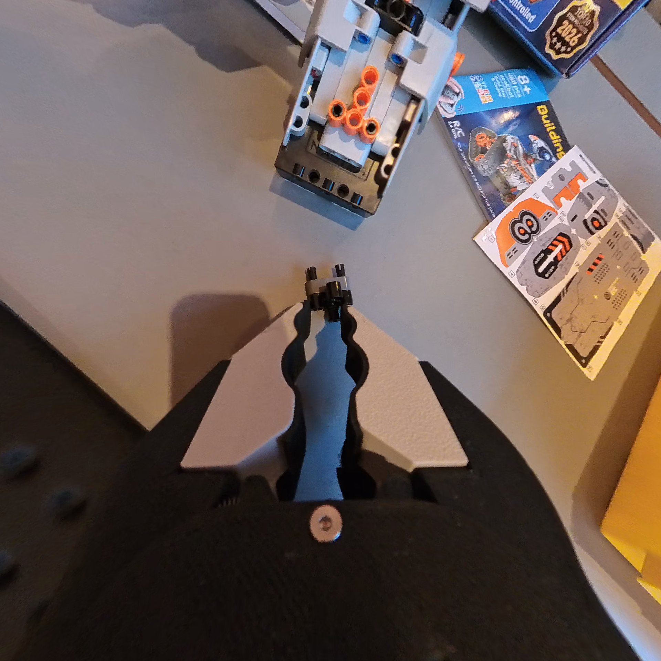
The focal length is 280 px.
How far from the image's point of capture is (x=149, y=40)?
0.164m

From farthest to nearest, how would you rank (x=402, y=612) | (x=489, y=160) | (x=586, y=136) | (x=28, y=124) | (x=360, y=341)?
(x=586, y=136) > (x=489, y=160) > (x=28, y=124) > (x=360, y=341) > (x=402, y=612)

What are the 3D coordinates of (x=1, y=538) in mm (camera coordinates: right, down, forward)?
(-107, 68, 90)

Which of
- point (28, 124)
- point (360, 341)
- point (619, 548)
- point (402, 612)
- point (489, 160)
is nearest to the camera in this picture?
point (402, 612)

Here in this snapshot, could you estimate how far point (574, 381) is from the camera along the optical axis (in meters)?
0.193

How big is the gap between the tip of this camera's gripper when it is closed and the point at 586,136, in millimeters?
306

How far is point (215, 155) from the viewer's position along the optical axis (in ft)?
0.525

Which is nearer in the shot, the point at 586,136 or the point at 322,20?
the point at 322,20

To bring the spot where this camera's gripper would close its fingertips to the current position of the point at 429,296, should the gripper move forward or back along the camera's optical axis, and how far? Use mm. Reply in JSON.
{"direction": "forward", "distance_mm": 25}

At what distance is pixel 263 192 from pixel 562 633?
0.190 metres

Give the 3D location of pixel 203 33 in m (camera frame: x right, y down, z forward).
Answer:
(-0.080, -0.187, 0.174)

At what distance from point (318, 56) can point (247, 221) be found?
0.259 feet

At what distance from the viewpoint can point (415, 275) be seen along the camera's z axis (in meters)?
0.178

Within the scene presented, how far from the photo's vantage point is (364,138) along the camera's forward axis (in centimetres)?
12.9

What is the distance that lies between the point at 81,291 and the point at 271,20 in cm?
21.7

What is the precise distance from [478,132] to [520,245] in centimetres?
9.5

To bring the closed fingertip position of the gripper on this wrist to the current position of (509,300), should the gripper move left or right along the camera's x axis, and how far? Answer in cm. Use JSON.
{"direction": "right", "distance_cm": 12.7}

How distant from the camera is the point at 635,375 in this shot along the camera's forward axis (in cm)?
20.9

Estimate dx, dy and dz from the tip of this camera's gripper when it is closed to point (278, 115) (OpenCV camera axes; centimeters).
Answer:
(-3.2, -12.3, 2.3)

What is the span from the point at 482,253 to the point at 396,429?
173 millimetres

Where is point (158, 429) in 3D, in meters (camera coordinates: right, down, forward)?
(-0.045, 0.026, 0.072)

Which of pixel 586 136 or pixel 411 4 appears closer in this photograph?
pixel 411 4

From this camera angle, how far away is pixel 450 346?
0.174m

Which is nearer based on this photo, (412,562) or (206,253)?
(412,562)

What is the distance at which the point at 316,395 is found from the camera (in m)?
0.147

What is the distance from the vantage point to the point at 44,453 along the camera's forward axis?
99mm

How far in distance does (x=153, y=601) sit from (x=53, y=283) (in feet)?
0.478
